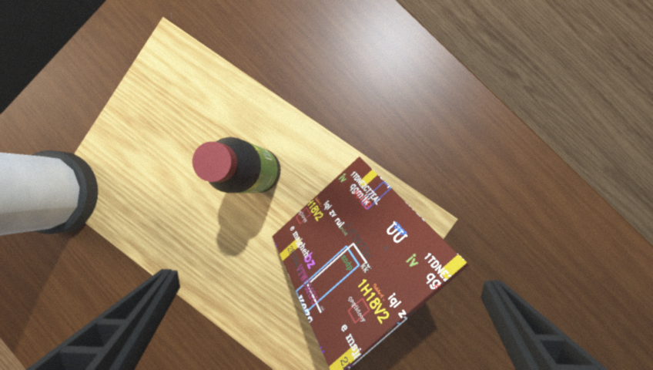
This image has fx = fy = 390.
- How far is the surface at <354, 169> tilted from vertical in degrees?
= 43
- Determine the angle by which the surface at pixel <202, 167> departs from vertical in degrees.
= 90
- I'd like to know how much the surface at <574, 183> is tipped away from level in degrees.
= 0
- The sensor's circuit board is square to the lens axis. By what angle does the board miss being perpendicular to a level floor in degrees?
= 83
